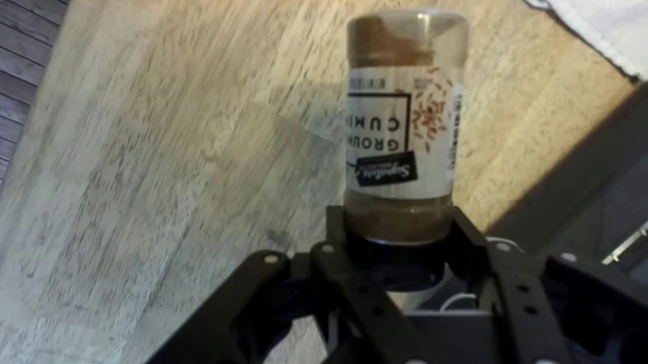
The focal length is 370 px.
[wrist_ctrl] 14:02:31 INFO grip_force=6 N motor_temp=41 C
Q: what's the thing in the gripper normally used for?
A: Seasoning food
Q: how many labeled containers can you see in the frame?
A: There is one labeled container.
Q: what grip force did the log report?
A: 6 N
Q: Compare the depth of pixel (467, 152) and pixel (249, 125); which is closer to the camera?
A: Pixel (249, 125).
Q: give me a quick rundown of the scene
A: A black gripper is holding an upside-down container of ground cumin over a light wood-look surface. There's a bit of white cloth in the top right corner and a dark area on the right side. Dark planks show in the top left corner.
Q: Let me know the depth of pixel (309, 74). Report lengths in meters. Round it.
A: 0.24 metres.
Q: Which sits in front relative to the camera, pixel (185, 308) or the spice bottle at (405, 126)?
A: The spice bottle at (405, 126).
